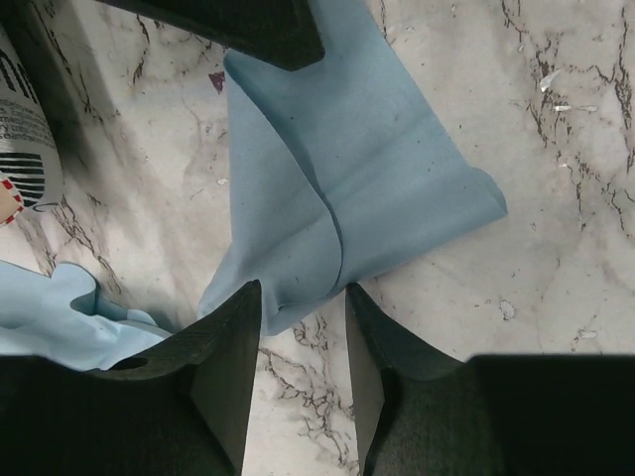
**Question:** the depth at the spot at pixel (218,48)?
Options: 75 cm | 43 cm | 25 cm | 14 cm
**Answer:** 14 cm

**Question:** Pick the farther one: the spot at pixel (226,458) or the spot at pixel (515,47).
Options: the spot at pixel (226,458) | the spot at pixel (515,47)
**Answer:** the spot at pixel (515,47)

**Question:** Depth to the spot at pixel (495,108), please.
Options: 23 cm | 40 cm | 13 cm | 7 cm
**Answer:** 13 cm

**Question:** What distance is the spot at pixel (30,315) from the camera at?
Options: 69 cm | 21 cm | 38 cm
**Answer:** 21 cm

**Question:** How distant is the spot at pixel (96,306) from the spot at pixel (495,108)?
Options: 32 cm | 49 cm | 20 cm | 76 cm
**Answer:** 20 cm

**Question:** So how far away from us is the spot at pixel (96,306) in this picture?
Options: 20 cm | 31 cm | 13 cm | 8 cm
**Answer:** 20 cm

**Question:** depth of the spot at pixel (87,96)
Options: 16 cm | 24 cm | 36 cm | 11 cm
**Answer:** 16 cm

